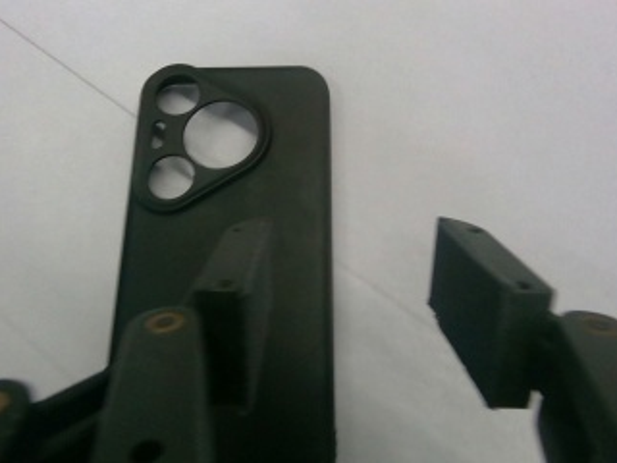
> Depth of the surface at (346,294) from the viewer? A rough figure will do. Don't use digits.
Sixteen centimetres
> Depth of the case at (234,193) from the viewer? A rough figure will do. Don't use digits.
Sixteen centimetres
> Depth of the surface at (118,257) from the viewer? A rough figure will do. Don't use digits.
Sixteen centimetres
